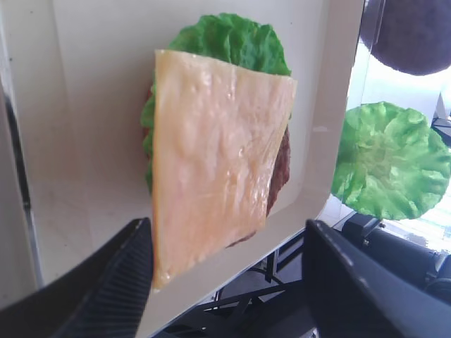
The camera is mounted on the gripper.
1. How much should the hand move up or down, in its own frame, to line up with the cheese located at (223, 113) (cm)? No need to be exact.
Up: 4 cm.
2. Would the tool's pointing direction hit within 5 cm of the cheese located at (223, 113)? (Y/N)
Y.
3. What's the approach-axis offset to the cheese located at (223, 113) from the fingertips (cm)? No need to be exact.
Roughly 3 cm.
